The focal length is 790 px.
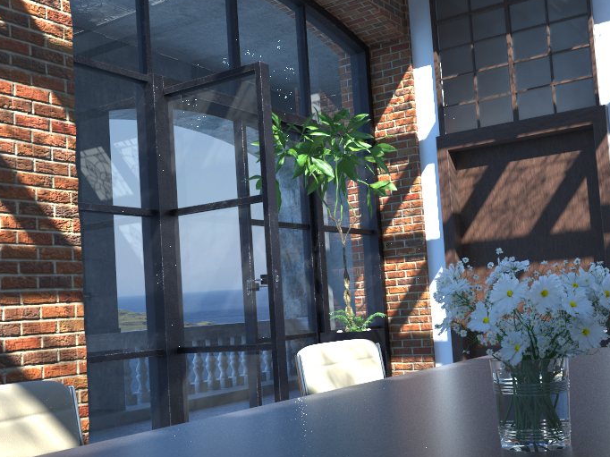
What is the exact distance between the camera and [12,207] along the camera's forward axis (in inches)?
138

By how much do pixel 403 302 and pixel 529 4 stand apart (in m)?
2.65

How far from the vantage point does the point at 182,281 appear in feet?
15.8

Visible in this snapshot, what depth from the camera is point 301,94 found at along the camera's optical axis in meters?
6.31

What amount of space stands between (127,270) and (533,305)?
12.4 ft

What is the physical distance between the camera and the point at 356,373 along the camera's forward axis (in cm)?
294

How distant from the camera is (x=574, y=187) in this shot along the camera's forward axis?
6.11 m

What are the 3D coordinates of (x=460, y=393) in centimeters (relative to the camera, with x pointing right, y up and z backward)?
(39, -42, -198)

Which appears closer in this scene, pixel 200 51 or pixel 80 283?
pixel 80 283

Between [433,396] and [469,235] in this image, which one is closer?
[433,396]

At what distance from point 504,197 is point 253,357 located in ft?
9.60

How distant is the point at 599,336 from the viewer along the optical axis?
114 centimetres

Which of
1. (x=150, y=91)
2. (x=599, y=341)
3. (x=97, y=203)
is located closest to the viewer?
(x=599, y=341)

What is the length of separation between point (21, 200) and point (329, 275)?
319 cm

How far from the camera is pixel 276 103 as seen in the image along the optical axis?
602 centimetres

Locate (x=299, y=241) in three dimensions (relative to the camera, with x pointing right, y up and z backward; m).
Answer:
(-0.04, -0.10, -6.06)

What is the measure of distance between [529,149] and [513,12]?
111cm

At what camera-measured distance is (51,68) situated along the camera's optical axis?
3.75 metres

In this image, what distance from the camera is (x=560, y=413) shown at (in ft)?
3.87

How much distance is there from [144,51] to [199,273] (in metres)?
1.40

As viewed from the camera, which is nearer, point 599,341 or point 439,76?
point 599,341

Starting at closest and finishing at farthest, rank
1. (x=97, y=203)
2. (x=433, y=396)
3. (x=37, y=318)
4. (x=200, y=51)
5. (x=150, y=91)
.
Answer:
(x=433, y=396) < (x=37, y=318) < (x=97, y=203) < (x=150, y=91) < (x=200, y=51)

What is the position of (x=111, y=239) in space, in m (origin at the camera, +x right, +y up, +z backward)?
(-1.10, -0.06, -4.55)
